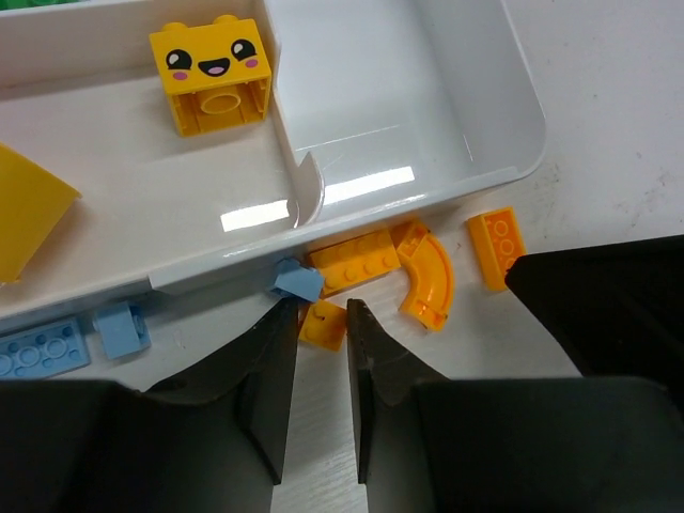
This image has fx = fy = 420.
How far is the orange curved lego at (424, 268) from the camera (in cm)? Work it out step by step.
True span ~ 4.2 cm
Edge pixels: (420, 223), (431, 328)
Apparent span = sqrt((431 - 420)**2 + (328 - 223)**2) = 106 px
Depth = focal length * true span / apparent span = 420 * 4.2 / 106 = 16.6 cm
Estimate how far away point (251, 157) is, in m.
0.157
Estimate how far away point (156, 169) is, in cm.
14.9
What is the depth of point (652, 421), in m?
0.032
